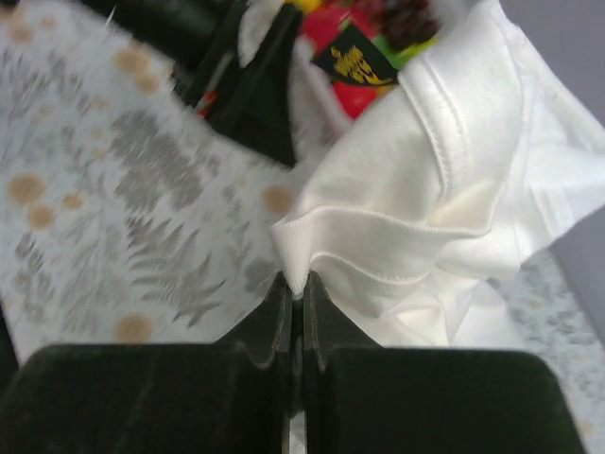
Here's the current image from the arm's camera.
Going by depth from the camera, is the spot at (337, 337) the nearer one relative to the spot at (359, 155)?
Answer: yep
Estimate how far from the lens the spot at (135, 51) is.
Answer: 20.3 inches
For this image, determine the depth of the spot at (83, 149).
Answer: 18.4 inches
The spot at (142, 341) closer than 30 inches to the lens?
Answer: yep
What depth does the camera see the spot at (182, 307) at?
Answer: 17.4 inches
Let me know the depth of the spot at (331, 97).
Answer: 17.2 inches
